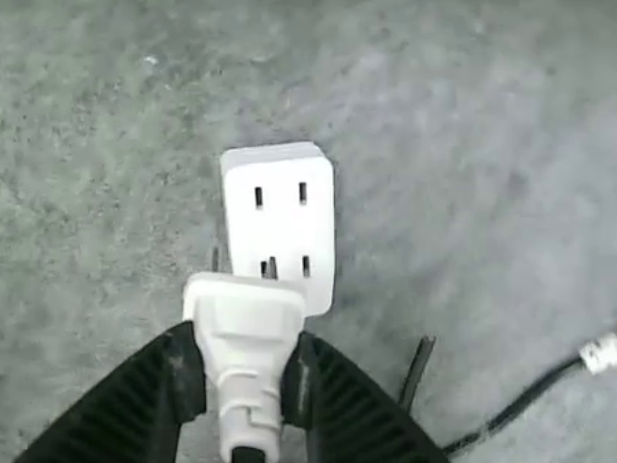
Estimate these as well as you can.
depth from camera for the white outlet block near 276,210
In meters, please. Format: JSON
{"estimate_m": 0.168}
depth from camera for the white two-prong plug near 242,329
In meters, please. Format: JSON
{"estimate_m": 0.129}
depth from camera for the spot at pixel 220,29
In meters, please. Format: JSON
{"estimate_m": 0.169}
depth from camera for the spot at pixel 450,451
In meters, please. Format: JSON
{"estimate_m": 0.236}
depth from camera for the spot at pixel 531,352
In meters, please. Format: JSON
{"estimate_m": 0.226}
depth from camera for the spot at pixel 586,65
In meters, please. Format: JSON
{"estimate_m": 0.193}
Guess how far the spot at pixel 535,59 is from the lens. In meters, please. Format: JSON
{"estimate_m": 0.190}
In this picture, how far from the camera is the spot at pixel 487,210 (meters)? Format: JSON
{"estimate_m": 0.204}
